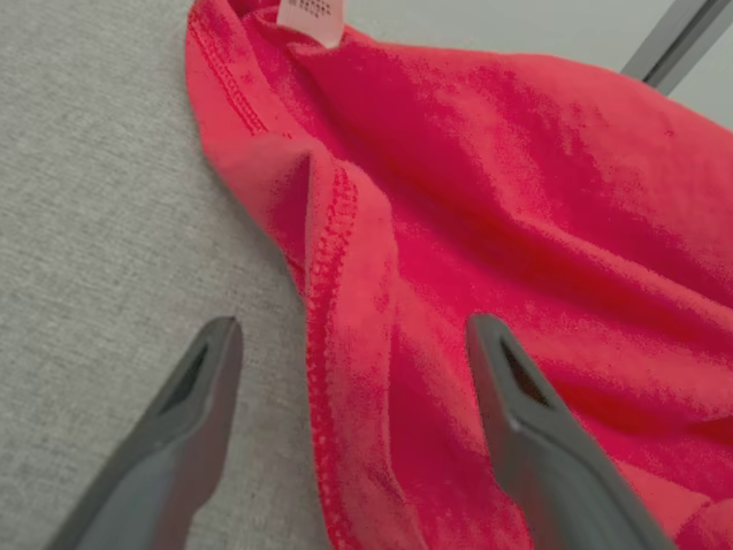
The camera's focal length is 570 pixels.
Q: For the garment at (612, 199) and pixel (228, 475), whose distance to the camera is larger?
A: garment at (612, 199)
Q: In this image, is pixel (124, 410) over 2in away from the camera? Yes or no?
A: yes
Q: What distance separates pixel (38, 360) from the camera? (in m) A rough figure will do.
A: 0.13
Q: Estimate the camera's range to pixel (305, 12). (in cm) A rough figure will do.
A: 20
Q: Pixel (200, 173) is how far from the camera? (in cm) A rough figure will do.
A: 18
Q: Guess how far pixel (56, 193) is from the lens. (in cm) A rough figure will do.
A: 16
